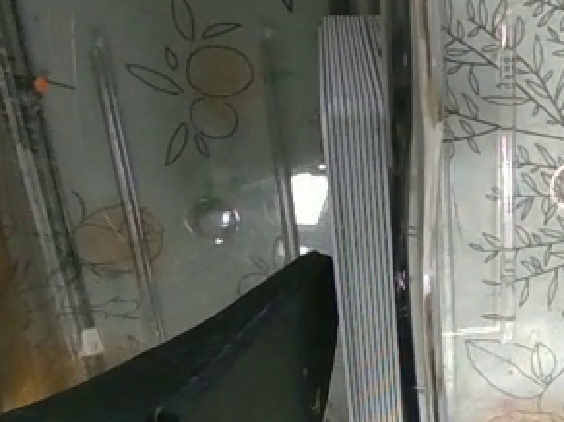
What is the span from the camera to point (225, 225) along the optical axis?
190 millimetres

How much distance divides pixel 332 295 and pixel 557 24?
0.244ft

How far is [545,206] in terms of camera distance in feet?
0.601

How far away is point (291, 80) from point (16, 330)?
3.15 inches

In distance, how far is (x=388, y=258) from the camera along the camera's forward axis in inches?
4.96

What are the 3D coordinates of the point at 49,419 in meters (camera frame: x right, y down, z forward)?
(-0.020, 0.019, 0.084)

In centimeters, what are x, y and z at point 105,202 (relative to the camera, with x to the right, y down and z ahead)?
(-3.5, -0.2, 18.9)

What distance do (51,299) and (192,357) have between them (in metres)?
0.106

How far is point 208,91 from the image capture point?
176 millimetres

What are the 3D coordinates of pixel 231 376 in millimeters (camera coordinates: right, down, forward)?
(-5, 18, 96)

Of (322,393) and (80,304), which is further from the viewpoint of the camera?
(80,304)

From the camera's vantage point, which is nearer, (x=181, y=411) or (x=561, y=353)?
(x=181, y=411)

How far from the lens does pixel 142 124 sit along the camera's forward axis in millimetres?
181

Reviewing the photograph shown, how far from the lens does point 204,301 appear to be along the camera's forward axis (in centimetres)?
19.9

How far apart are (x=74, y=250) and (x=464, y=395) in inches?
3.80

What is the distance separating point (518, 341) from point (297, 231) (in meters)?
0.061

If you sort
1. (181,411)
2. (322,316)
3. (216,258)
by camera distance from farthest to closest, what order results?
(216,258)
(322,316)
(181,411)

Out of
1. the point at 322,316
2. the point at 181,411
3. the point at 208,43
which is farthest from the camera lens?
the point at 208,43

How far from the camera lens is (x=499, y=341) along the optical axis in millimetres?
200

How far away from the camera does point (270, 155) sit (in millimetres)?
182

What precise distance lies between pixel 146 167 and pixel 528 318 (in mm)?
94

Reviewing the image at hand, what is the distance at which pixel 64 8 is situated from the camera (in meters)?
0.171
